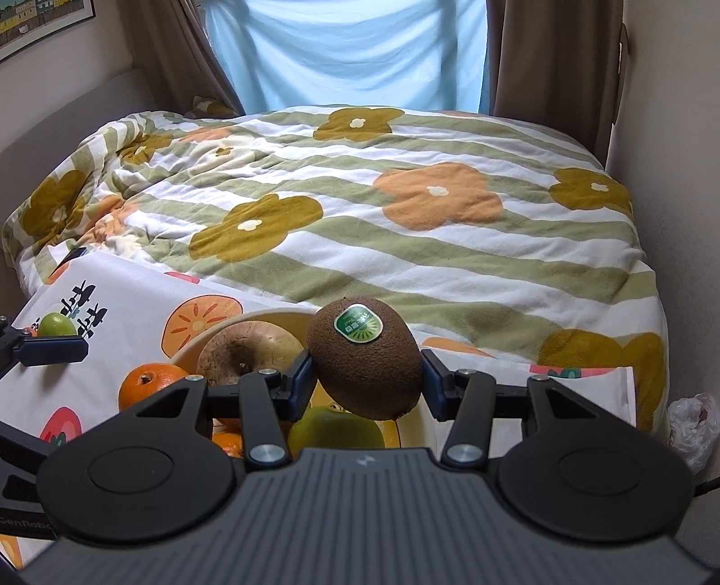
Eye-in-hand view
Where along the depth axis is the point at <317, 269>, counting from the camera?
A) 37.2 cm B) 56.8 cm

B) 56.8 cm

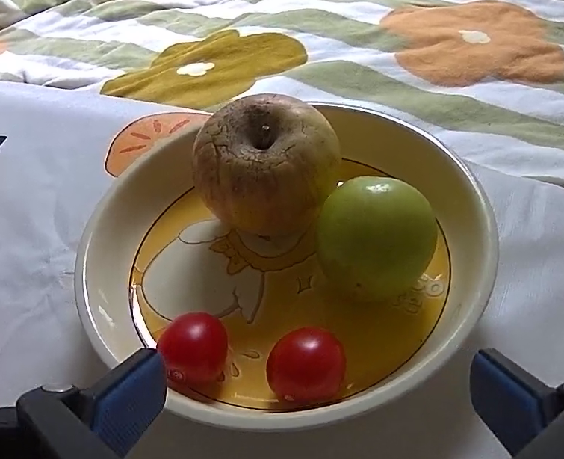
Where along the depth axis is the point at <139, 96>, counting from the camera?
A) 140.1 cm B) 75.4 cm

B) 75.4 cm

